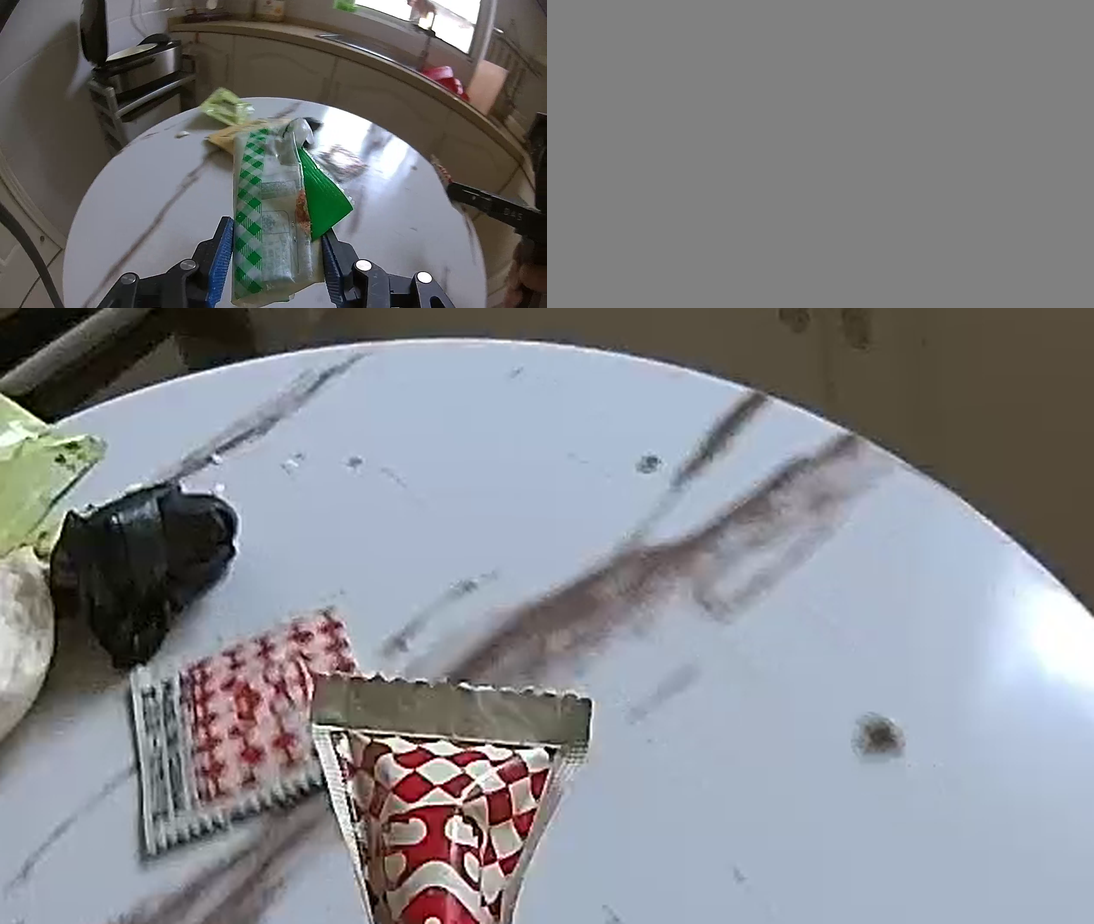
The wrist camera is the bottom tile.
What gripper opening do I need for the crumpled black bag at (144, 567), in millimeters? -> 48
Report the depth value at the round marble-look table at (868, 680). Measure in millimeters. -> 213
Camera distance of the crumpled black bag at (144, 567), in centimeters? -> 28.7
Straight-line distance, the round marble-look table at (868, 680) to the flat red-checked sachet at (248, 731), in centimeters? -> 14.5
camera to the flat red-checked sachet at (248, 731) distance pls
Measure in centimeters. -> 25.7
